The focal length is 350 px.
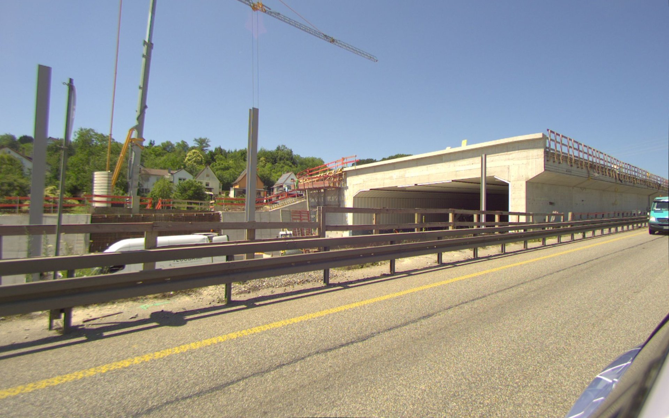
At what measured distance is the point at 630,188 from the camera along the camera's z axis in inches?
1670

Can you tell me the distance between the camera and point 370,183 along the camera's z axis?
34241 millimetres

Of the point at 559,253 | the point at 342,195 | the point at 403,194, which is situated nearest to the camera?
the point at 559,253

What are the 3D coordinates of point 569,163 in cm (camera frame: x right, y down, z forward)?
(1749, -288, 2525)

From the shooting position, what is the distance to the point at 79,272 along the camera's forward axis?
16.6 ft

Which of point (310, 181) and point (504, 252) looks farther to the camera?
point (310, 181)

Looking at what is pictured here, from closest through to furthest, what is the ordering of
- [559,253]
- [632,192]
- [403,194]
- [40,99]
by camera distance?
[40,99], [559,253], [403,194], [632,192]

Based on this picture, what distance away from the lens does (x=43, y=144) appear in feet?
24.3

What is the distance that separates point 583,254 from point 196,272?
15.1 metres

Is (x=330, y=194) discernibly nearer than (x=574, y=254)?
No

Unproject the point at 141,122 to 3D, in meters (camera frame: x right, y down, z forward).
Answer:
(-20.16, -8.51, 37.01)

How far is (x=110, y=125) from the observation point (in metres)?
35.4

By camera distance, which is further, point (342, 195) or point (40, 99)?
point (342, 195)

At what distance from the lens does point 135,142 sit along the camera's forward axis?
120 feet

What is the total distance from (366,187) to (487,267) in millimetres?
26227

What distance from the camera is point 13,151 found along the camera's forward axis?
247 feet

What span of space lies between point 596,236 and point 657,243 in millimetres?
3379

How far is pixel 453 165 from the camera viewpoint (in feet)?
90.0

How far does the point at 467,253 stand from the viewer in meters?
11.1

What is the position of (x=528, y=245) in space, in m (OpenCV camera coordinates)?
(7.58, 1.47, 13.19)

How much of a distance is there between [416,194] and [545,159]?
20.1 meters

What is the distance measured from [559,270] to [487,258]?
7.25 feet

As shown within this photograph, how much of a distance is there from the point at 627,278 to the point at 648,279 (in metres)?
0.41
